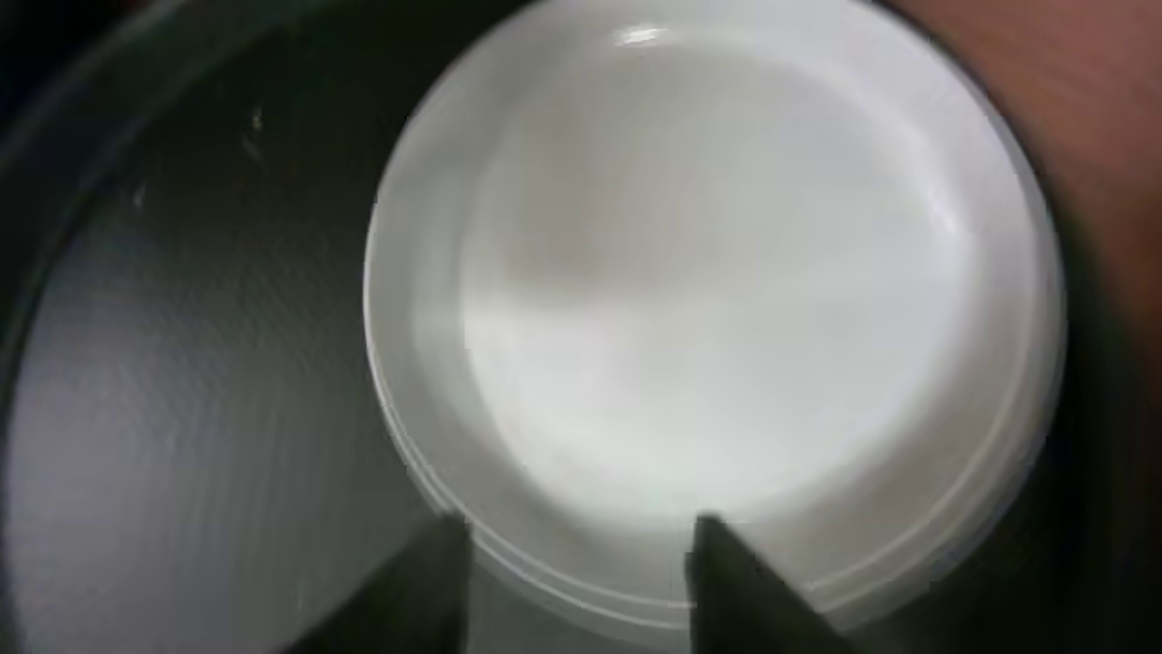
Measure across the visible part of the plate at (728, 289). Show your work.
Actual span ≈ 19.9 cm
Edges: (365, 323), (1063, 323)
Span in the image = 1063 - 365 = 698 px
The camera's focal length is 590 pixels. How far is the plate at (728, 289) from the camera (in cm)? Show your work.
Distance from the camera = focal length · actual span / span in the image = 590 · 19.9 / 698 = 16.8 cm
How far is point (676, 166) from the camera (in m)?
0.19
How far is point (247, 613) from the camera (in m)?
0.18
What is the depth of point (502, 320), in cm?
18.4
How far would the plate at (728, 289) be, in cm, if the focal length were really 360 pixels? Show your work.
Distance from the camera = focal length · actual span / span in the image = 360 · 19.9 / 698 = 10.3 cm
